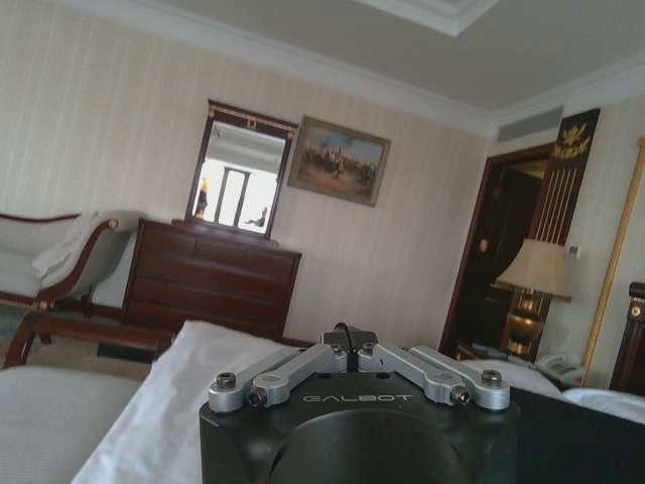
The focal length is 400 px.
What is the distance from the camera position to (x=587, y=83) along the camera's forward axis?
267.9 cm

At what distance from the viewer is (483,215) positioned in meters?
3.632

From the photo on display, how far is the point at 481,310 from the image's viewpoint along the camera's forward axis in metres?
3.638

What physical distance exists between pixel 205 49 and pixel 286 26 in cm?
72.4

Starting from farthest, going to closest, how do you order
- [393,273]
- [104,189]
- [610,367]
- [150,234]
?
[393,273], [104,189], [150,234], [610,367]

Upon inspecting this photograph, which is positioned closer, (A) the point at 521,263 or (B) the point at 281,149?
(A) the point at 521,263

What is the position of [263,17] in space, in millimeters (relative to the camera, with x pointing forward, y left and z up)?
(2847, 437, 1654)

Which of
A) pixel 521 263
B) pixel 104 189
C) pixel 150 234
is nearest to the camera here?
pixel 521 263

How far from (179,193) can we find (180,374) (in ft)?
7.972

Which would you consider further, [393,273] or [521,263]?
[393,273]

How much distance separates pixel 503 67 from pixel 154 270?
2.843 m

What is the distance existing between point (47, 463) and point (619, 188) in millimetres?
2832

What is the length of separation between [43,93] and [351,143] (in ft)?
7.884

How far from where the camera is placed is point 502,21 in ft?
7.513

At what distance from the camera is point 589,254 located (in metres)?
2.384

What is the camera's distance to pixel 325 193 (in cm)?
344.0

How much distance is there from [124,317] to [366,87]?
266.2 cm

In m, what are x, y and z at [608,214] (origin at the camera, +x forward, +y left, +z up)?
(2.320, -1.668, 0.195)

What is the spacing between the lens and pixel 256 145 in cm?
325.7

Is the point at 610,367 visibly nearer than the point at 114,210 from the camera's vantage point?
Yes

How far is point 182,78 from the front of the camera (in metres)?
3.147

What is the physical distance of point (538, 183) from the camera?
3411 mm

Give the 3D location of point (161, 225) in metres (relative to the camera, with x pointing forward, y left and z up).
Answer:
(2.778, 1.137, 0.154)
